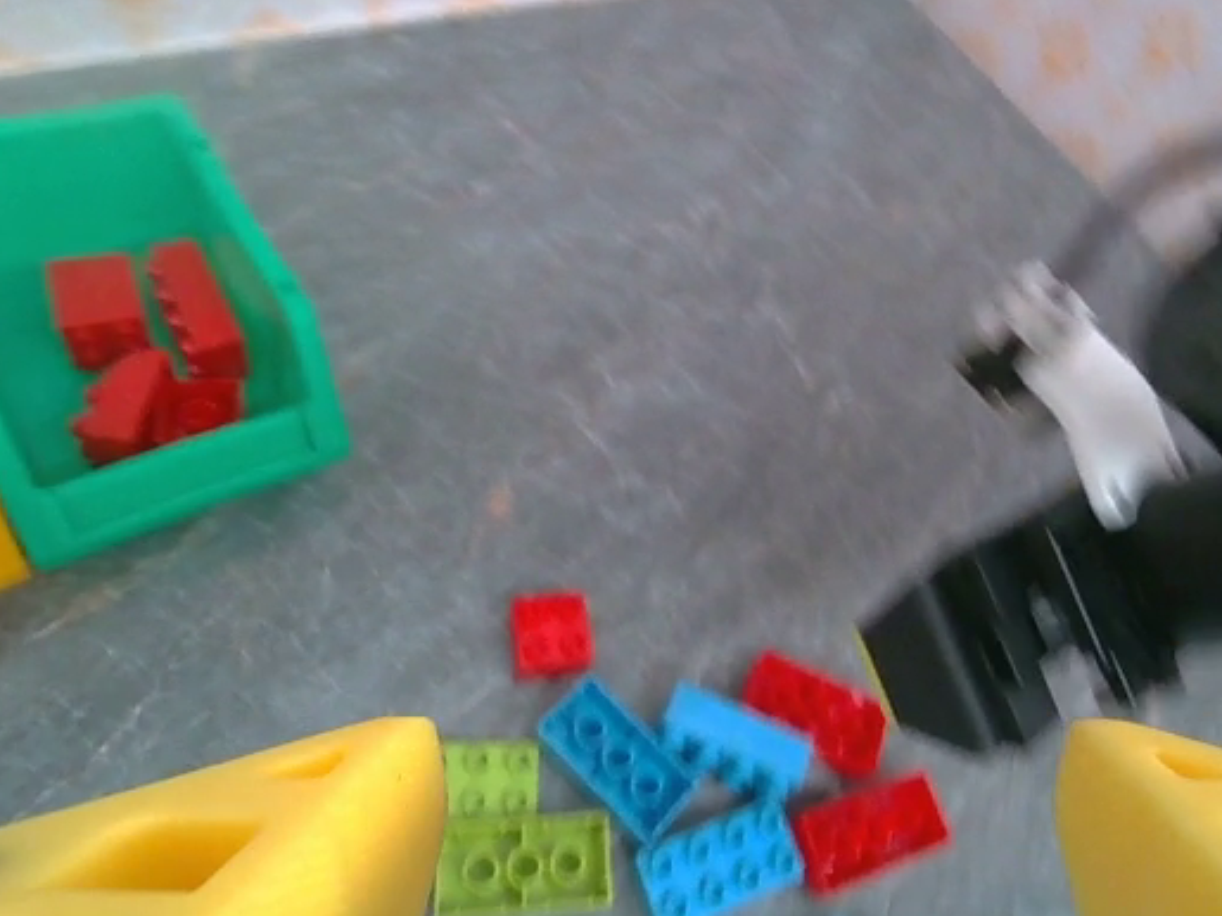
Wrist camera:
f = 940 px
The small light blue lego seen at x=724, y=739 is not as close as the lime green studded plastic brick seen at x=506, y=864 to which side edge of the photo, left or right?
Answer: left
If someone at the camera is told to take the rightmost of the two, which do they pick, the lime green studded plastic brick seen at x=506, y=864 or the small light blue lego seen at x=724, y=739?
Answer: the small light blue lego
